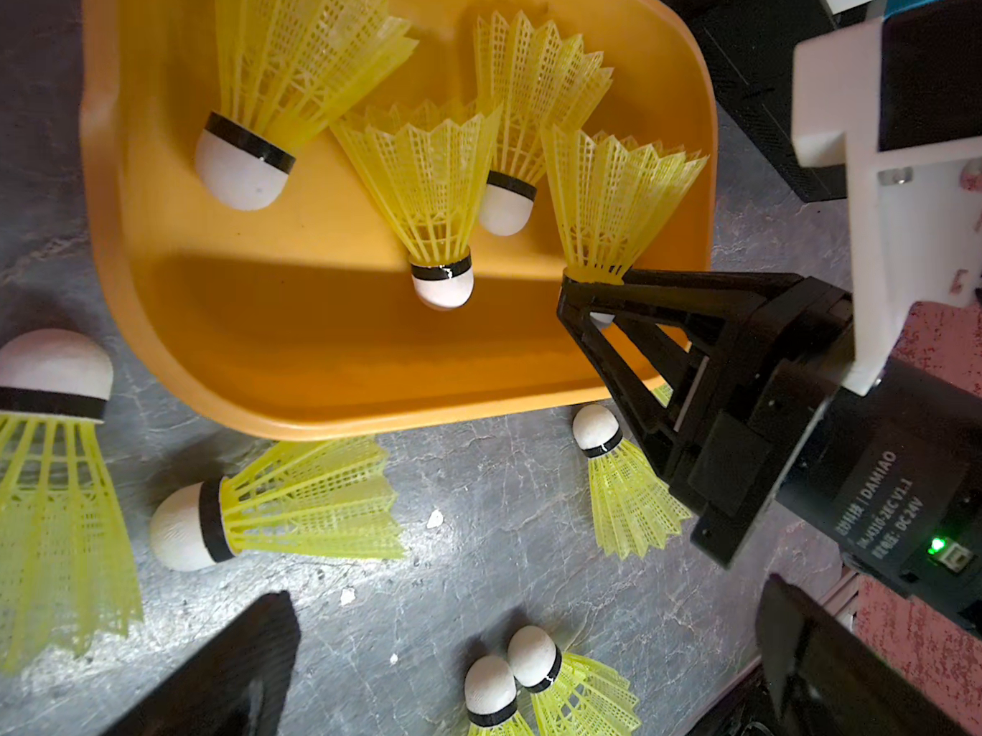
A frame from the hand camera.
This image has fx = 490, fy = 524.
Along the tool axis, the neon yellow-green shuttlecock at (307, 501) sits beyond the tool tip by 2.3 inches.
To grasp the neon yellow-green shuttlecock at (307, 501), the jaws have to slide left.
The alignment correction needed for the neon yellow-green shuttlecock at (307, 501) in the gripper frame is 2.9 inches to the left and 1.2 inches down.
